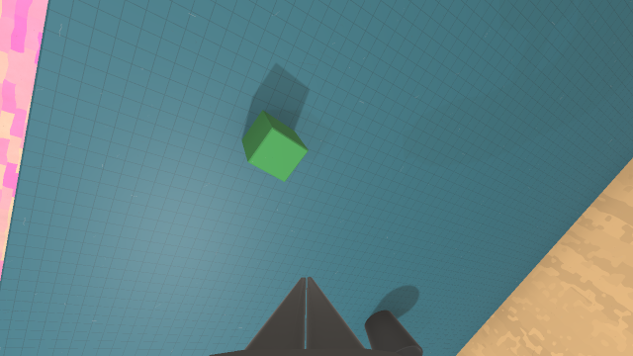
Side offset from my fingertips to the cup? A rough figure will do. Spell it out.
right by thirteen centimetres
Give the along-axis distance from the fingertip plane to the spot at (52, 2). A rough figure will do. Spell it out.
nine centimetres
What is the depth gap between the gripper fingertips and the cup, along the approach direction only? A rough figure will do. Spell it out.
twenty-seven centimetres
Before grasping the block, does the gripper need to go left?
yes
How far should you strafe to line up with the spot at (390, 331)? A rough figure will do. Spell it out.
right by thirteen centimetres
